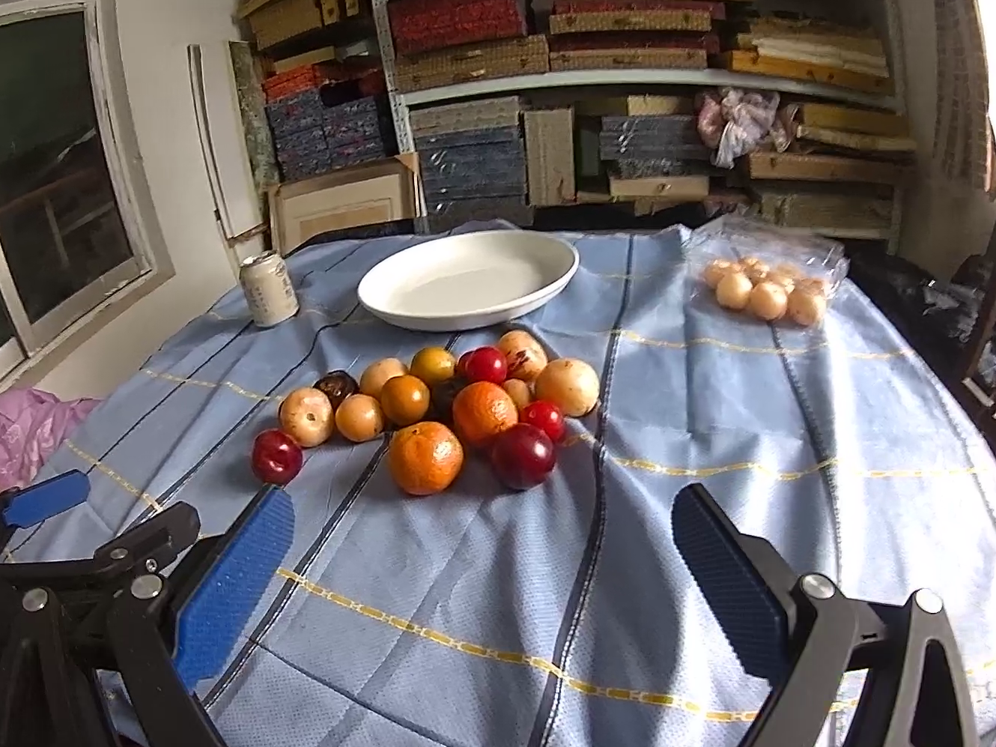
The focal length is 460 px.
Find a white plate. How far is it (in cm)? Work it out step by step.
Position in the image: (465, 281)
Edge pixels: (360, 302), (578, 259)
Apparent size = √((578 − 360)² + (302 − 259)²) = 222 px
Actual size ≈ 25.5 cm
Distance = focal length × actual size / apparent size = 460 × 25.5 / 222 = 52.8 cm
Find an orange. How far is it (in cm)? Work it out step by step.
Position in the image: (423, 454)
Edge pixels: (389, 468), (462, 447)
Apparent size = √((462 − 389)² + (468 − 447)²) = 76 px
Actual size ≈ 4.8 cm
Distance = focal length × actual size / apparent size = 460 × 4.8 / 76 = 29.1 cm
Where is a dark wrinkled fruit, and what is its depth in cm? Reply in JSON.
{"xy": [336, 386], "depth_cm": 38.4}
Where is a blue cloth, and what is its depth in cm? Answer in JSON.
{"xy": [478, 660], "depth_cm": 18.8}
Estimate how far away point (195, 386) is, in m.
0.47
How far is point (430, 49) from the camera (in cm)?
132.5
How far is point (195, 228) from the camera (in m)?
1.42
